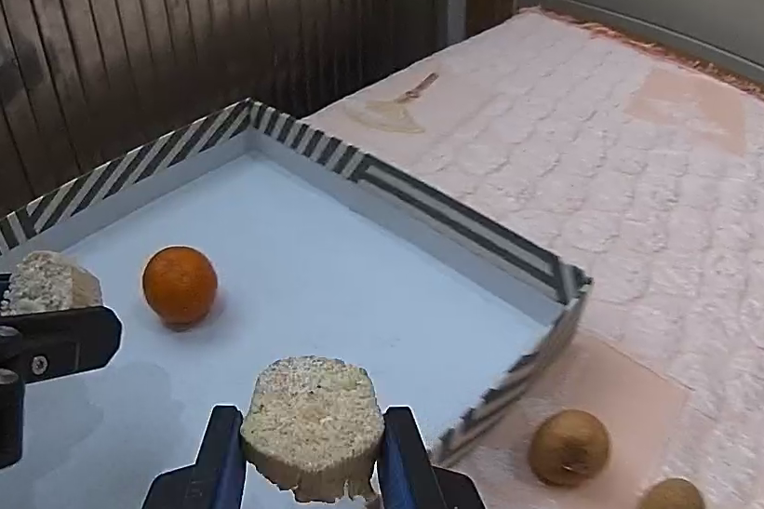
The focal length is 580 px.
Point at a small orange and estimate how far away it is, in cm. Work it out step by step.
Location: (180, 285)
Endpoints: (180, 246), (180, 326)
Apparent size = 326 - 246 = 80 px
Actual size ≈ 3.4 cm
Distance = focal length · actual size / apparent size = 580 · 3.4 / 80 = 24.6 cm
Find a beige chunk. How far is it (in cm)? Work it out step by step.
Location: (314, 423)
Endpoints: (244, 421), (381, 438)
Apparent size = √((381 - 244)² + (438 - 421)²) = 138 px
Actual size ≈ 2.8 cm
Distance = focal length · actual size / apparent size = 580 · 2.8 / 138 = 11.8 cm
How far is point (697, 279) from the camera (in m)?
0.25
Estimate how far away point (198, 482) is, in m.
0.09
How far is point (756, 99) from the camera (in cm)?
40.3
